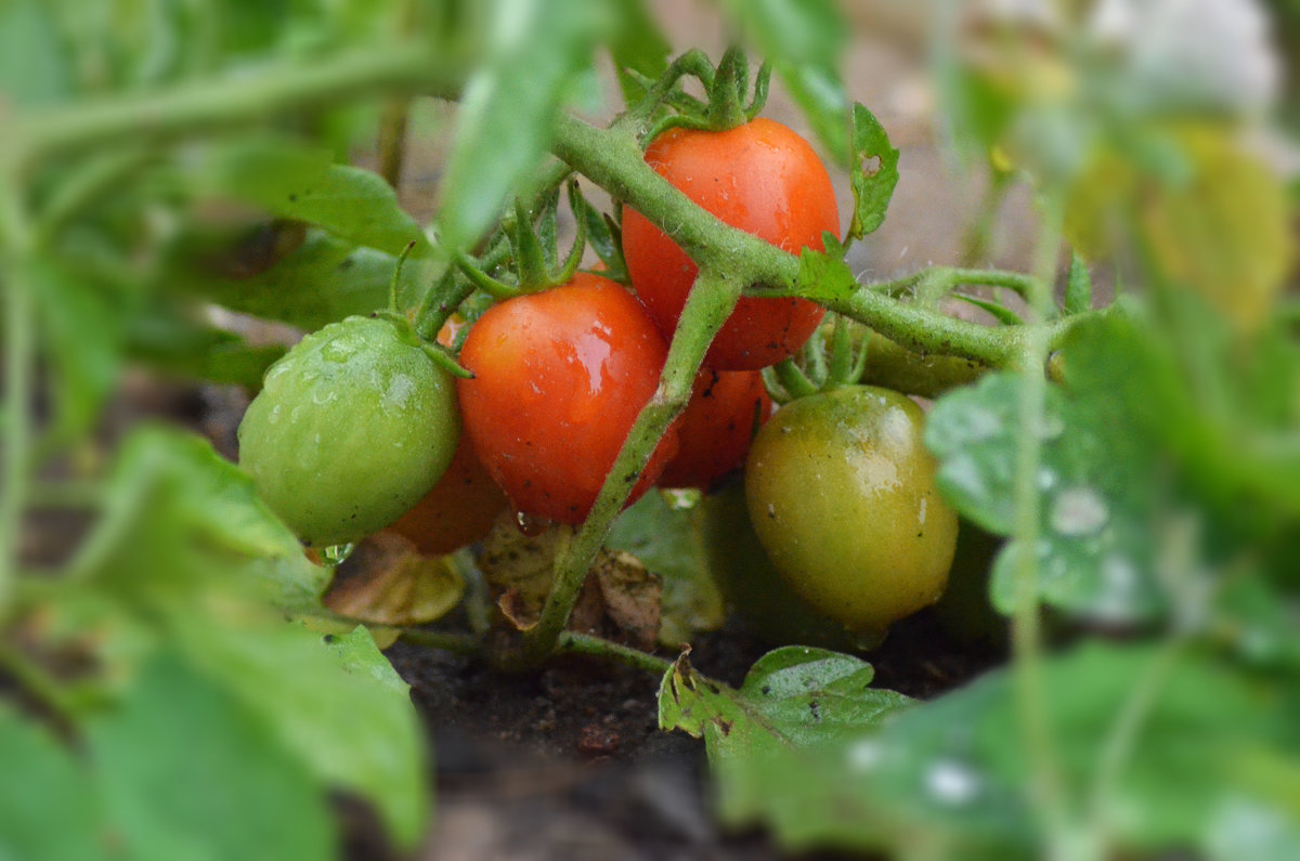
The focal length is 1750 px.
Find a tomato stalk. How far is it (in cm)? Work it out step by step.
Pixel: (784, 266)
Opposite edges: (554, 149), (1057, 344)
Apparent size = sqrt((1057 - 554)^2 + (344 - 149)^2) = 539 px
Real size: about 11.7 cm
Depth = focal length * real size / apparent size = 1750 * 11.7 / 539 = 38.0 cm
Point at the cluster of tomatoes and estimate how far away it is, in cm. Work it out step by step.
Pixel: (594, 389)
Opposite edges: (251, 405), (922, 415)
Apparent size = sqrt((922 - 251)^2 + (415 - 405)^2) = 671 px
Real size: about 15.4 cm
Depth = focal length * real size / apparent size = 1750 * 15.4 / 671 = 40.2 cm
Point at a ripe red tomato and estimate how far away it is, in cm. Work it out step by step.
Pixel: (750, 203)
Opposite edges: (724, 369), (748, 122)
Apparent size = sqrt((748 - 724)^2 + (369 - 122)^2) = 248 px
Real size: about 5.7 cm
Depth = focal length * real size / apparent size = 1750 * 5.7 / 248 = 40.2 cm
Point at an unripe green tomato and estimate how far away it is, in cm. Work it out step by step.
Pixel: (852, 506)
Opposite edges: (810, 396), (893, 621)
Apparent size = sqrt((893 - 810)^2 + (621 - 396)^2) = 240 px
Real size: about 5.6 cm
Depth = focal length * real size / apparent size = 1750 * 5.6 / 240 = 40.8 cm
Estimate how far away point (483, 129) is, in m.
0.27
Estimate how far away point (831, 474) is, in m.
0.41
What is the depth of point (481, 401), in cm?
39.8
